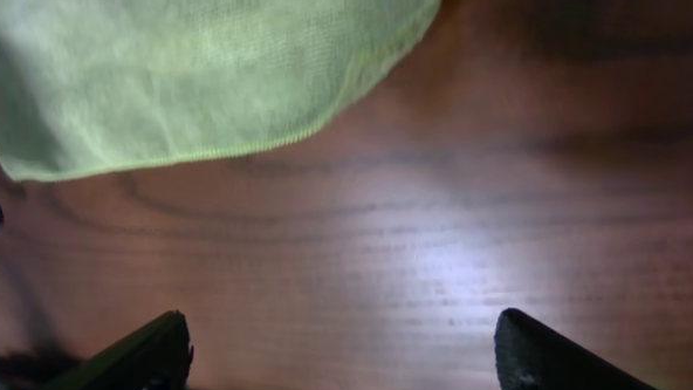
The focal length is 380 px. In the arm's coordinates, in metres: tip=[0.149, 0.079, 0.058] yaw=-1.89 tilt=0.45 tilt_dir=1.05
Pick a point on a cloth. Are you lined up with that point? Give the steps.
Cloth: pixel (135, 80)
Where the gripper would land: (410, 234)
Gap right in the image ≈ -0.150 m
Gap up in the image ≈ 0.059 m
Image right, in the arm's axes = (cos(yaw), sin(yaw)) = (cos(-1.89), sin(-1.89)) = (-0.314, -0.949)
Image up, in the arm's axes = (-sin(yaw), cos(yaw)) = (0.949, -0.314)
Move = gap right × image right + gap up × image up = -0.150 × (-0.314, -0.949) + 0.059 × (0.949, -0.314) = (0.103, 0.124) m
New position = tip + move = (0.149, 0.079) + (0.103, 0.124) = (0.252, 0.203) m
Length of the move = √(0.103² + 0.124²) = 0.161 m
Lined up (within 0.02 m)? 0.161 ≥ 0.02, so no
